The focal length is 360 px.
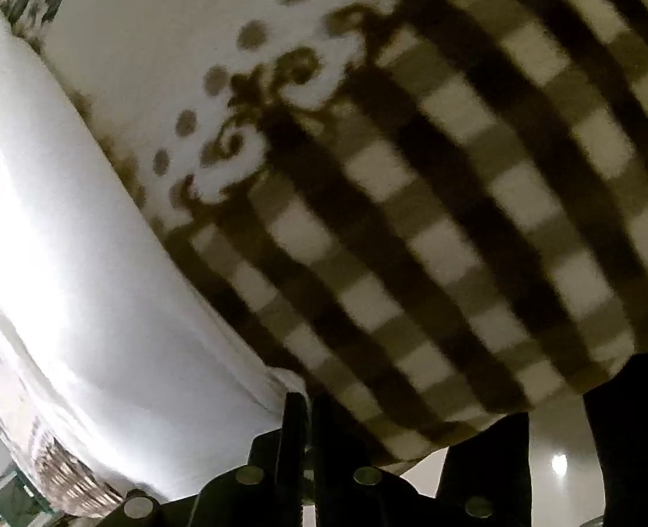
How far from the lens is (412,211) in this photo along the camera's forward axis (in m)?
0.103

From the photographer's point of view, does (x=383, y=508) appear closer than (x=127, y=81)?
Yes

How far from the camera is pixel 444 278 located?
10.5 centimetres

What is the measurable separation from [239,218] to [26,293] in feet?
0.365

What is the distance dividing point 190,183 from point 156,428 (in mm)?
102

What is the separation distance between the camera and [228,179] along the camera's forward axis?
0.122 meters

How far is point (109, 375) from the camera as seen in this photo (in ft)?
0.408

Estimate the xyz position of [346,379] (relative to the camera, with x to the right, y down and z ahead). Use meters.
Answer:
(0.009, 0.043, 0.127)

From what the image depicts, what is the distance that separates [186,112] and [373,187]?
7.6cm

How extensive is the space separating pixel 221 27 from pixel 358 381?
0.460 ft

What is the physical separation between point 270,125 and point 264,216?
0.104 feet

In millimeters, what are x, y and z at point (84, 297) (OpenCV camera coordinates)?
(-94, 11, 116)

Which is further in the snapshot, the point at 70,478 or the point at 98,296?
the point at 70,478

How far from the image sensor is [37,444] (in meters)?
0.328

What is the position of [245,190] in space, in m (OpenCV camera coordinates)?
(-0.027, -0.026, 0.121)

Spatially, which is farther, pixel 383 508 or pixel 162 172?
pixel 162 172

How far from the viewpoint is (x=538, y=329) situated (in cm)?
9.8

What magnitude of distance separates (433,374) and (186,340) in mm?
88

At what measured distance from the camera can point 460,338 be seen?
0.108m

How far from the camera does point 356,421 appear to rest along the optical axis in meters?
0.130

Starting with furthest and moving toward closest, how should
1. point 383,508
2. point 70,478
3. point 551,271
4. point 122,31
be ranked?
point 70,478 → point 122,31 → point 551,271 → point 383,508

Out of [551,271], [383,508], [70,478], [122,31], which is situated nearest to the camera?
[383,508]

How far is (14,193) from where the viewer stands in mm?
105
